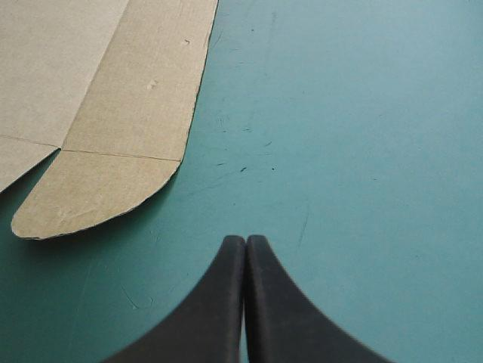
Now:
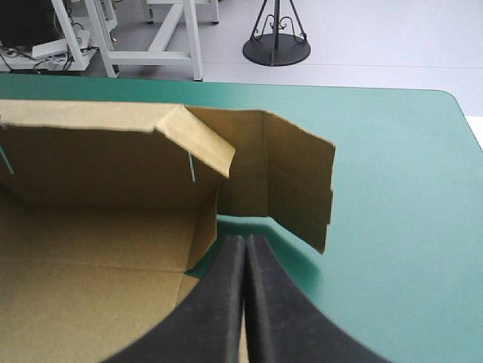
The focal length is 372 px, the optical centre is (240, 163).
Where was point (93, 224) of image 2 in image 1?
out of view
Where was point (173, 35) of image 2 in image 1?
out of view
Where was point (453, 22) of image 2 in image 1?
out of view
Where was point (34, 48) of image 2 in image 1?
out of view
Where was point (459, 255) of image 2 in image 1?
[477, 64]
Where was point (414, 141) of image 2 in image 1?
out of view
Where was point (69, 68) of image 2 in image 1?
out of view
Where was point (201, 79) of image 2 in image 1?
out of view
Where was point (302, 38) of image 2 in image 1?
out of view
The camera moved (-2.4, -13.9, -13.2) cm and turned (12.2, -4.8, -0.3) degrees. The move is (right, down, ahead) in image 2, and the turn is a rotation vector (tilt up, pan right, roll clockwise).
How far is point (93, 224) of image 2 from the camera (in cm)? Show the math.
In image 1: out of view, so can't triangulate
Depth ≈ 54.9 cm
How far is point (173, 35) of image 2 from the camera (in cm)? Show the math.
In image 1: out of view, so can't triangulate
Depth ≈ 303.8 cm
